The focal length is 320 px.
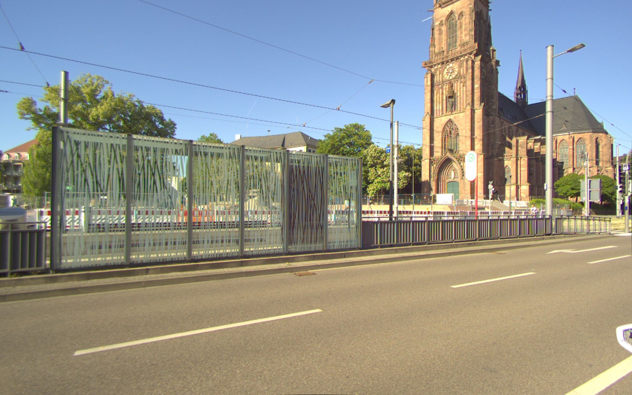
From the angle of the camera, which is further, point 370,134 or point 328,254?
point 370,134

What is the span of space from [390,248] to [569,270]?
14.7 feet

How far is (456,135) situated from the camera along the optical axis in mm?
70531

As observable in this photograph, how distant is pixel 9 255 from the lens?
5815 mm

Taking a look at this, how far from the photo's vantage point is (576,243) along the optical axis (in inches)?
521

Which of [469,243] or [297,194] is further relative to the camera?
[469,243]

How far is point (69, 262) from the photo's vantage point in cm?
676

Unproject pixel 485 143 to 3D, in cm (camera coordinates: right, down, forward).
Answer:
(3653, -1185, 7100)

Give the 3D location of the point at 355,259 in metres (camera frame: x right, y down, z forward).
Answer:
(1.03, 1.58, 8.93)

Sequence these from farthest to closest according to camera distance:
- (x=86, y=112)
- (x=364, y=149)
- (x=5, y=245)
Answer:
(x=364, y=149) → (x=86, y=112) → (x=5, y=245)

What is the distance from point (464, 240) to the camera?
1206 centimetres

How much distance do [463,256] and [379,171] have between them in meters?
55.4

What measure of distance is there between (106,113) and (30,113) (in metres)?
10.7

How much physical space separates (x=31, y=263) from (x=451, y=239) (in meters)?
11.8

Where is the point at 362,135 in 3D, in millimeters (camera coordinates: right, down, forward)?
(9401, -13305, 69139)

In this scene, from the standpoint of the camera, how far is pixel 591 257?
9.68m

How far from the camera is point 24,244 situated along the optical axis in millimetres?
5904

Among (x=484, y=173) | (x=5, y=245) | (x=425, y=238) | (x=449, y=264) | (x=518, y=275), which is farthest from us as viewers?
(x=484, y=173)

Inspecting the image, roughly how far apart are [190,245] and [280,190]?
254cm

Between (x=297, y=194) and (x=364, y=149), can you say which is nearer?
(x=297, y=194)

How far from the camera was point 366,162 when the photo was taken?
6734 centimetres

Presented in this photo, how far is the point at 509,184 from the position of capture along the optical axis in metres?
68.9

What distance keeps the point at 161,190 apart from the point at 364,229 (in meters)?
5.68
